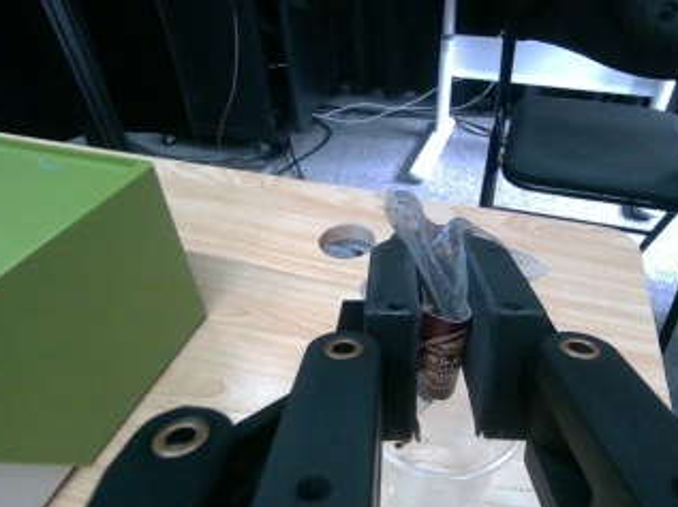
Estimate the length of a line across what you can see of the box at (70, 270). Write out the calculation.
True size ≈ 17.9 cm
Opposite edges: (70, 148), (70, 463)
Size in the image = 463 − 148 = 315 px
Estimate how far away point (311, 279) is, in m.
0.376
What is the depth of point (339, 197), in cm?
46.7
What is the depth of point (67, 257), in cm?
22.0
